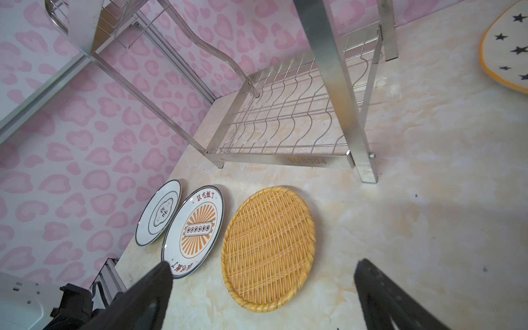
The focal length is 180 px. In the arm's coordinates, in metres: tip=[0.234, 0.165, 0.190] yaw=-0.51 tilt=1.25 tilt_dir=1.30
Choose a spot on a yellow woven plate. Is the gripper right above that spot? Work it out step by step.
Yellow woven plate: pixel (268, 245)
Where the gripper would land: (356, 309)
Gap right in the picture ≈ -0.112 m
Gap up in the picture ≈ 0.083 m
Picture right, in the arm's axes = (cos(yaw), sin(yaw)) = (cos(-0.51), sin(-0.51)) = (0.873, -0.488)
Picture up, in the arm's axes = (-sin(yaw), cos(yaw)) = (0.488, 0.873)
Move = gap right × picture right + gap up × picture up = -0.112 × (0.873, -0.488) + 0.083 × (0.488, 0.873) = (-0.057, 0.127) m
Goal = tip + move = (0.234, 0.165) + (-0.057, 0.127) = (0.177, 0.292) m
Length of the move = √((-0.057)² + 0.127²) = 0.139 m
Lined up (within 0.02 m)? 0.139 ≥ 0.02, so no
